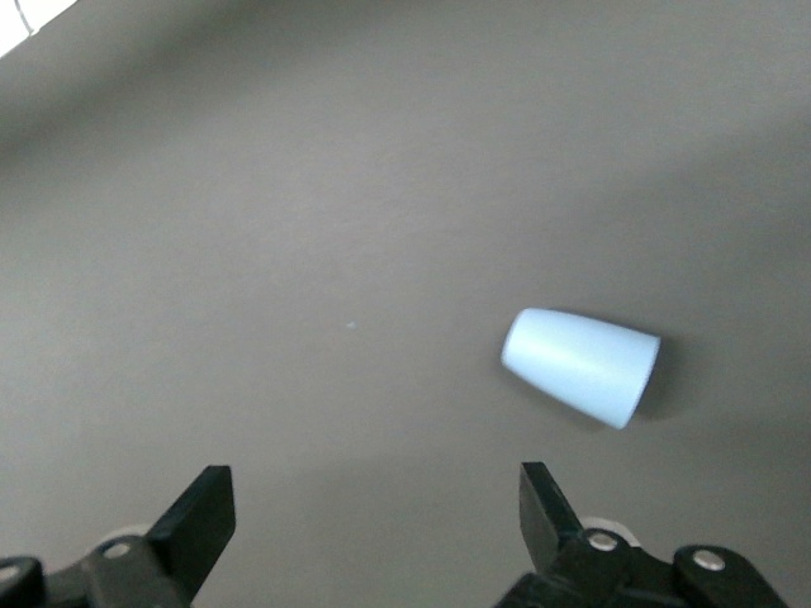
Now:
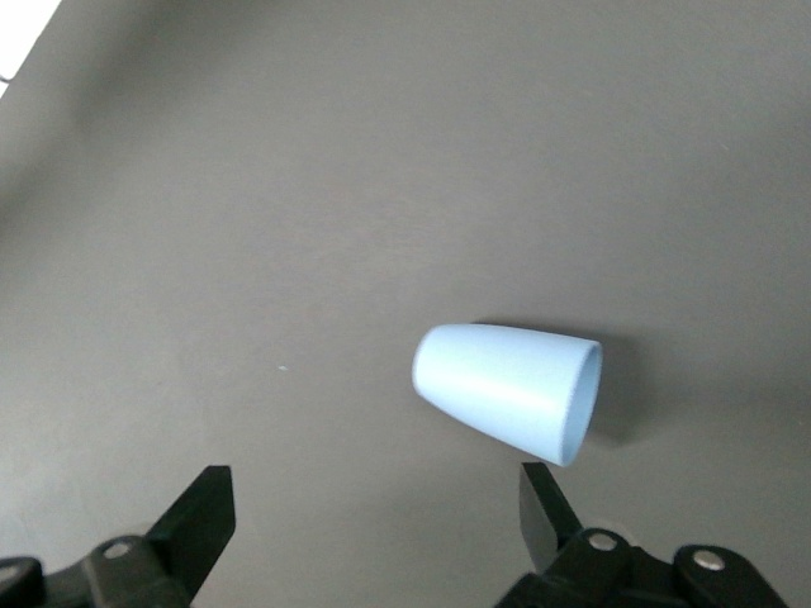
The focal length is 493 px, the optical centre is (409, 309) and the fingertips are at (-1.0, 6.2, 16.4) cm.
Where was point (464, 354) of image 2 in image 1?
[558, 336]
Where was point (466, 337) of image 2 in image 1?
[558, 323]
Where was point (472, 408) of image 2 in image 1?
[559, 380]
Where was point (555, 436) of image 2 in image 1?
[629, 405]
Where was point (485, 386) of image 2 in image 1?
[575, 363]
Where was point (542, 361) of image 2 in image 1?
[622, 349]
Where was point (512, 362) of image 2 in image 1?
[599, 347]
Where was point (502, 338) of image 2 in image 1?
[588, 327]
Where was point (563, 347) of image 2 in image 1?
[637, 340]
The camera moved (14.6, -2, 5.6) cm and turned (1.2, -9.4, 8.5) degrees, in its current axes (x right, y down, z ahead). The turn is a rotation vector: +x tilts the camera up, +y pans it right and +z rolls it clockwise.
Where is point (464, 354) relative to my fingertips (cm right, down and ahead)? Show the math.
In image 1: (558, 336)
Lens distortion: small
Corrected for the turn = (558, 336) rotated by (-1.2, 9.4, -8.5) degrees = (655, 318)
Parallax in x = 655 − 464 = 191 px
Pixels from centre = 655 − 409 = 246 px
Depth = (focal length × move right − pixels from centre × move ahead) / parallax = (493 × 14.6 − 246 × 5.6) / 191 = (7197.8 − 1377.6) / 191 = 5820.2 / 191 = 30.5 cm
Right of the camera = (x − centre x) × depth / focal length = (464 − 409) × 30.5 / 493 = 3.4 cm
Down from the camera = (y − centre y) × depth / focal length = (354 − 309) × 30.5 / 493 = 2.8 cm
Offset = (right, down, depth) − fingertips = (3.4, 2.8, 30.5) − (-1.0, 6.2, 16.4) = (4.4, -3.4, 14.1) cm
Is that point where the fingertips would close? no
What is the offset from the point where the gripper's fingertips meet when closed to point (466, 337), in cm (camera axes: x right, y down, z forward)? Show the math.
In image 1: (558, 323)
Lens distortion: small
Corrected for the turn = (558, 323) rotated by (-1.2, 9.4, -8.5) degrees = (653, 305)
Parallax in x = 653 − 466 = 187 px
Pixels from centre = 653 − 409 = 244 px
Depth = (focal length × move right − pixels from centre × move ahead) / parallax = (493 × 14.6 − 244 × 5.6) / 187 = (7197.8 − 1366.4) / 187 = 5831.4 / 187 = 31.2 cm
Right of the camera = (x − centre x) × depth / focal length = (466 − 409) × 31.2 / 493 = 3.6 cm
Down from the camera = (y − centre y) × depth / focal length = (337 − 309) × 31.2 / 493 = 1.8 cm
Offset = (right, down, depth) − fingertips = (3.6, 1.8, 31.2) − (-1.0, 6.2, 16.4) = (4.6, -4.4, 14.8) cm
Is that point where the fingertips would close? no
